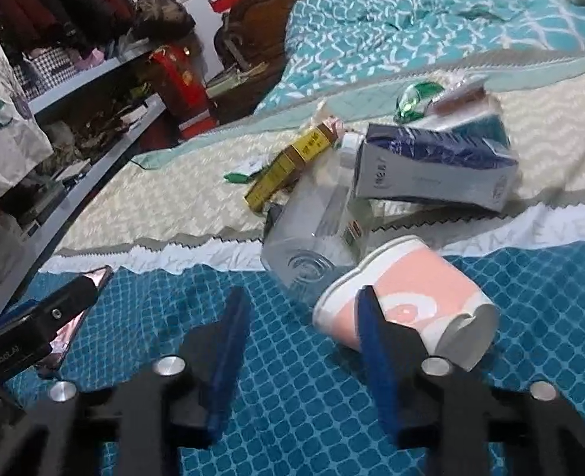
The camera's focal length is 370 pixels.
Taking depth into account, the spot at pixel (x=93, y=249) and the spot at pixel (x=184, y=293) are 33.2 centimeters apart.
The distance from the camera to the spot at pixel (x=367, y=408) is 19.1 centimeters.
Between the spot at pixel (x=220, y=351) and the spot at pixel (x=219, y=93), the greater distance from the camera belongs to the spot at pixel (x=219, y=93).
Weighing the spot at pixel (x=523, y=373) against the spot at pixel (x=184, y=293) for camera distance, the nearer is the spot at pixel (x=523, y=373).
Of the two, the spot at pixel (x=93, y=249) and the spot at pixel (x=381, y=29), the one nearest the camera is the spot at pixel (x=93, y=249).
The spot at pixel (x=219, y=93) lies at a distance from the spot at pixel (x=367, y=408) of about 204.4 centimeters.
